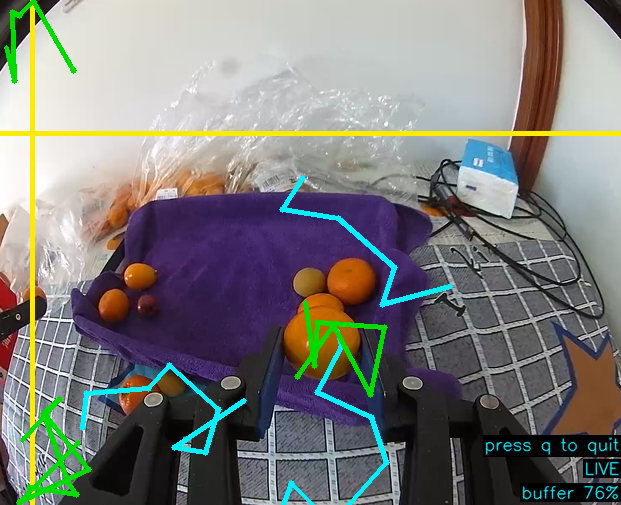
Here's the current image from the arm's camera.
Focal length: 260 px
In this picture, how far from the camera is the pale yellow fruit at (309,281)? 220 millimeters
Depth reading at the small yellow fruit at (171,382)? 170 millimeters
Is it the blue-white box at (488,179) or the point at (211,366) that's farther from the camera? The blue-white box at (488,179)
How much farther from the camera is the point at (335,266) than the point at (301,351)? 122 millimeters
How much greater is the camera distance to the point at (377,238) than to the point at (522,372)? 102 millimeters
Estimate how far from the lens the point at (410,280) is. 193 millimeters
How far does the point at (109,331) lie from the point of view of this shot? 185 millimeters
